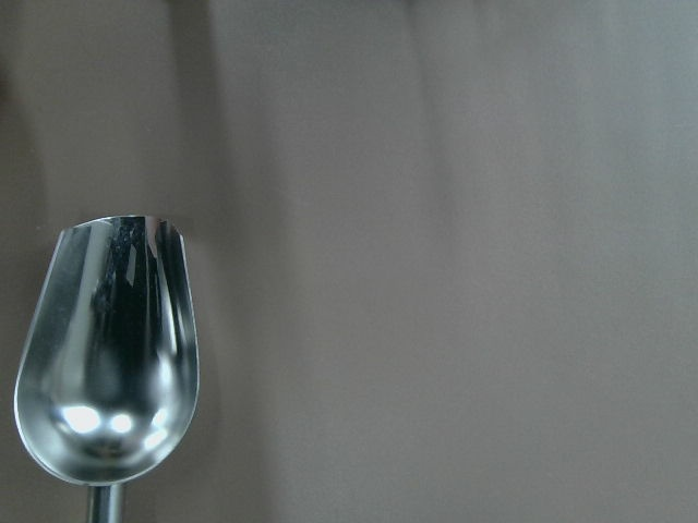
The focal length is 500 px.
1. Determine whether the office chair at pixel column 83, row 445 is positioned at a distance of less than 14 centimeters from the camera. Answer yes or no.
I can't find the office chair in this picture.
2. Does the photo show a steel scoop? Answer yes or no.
Yes
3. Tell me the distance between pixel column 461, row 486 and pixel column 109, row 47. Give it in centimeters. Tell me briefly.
Looks like 34.6 centimeters.
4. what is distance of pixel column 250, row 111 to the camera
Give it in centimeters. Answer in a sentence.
The depth is 30.9 centimeters.
